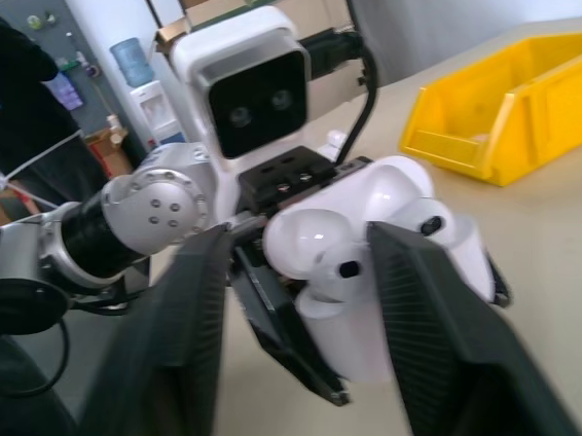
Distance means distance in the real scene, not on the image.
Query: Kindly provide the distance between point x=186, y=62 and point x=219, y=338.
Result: About 113 millimeters.
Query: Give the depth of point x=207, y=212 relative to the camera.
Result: About 256 millimeters.
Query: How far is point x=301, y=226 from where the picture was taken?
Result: About 119 millimeters.
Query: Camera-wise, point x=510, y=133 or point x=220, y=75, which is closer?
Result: Point x=220, y=75.
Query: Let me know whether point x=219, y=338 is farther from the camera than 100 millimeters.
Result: No.
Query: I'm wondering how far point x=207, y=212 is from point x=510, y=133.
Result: About 248 millimeters.
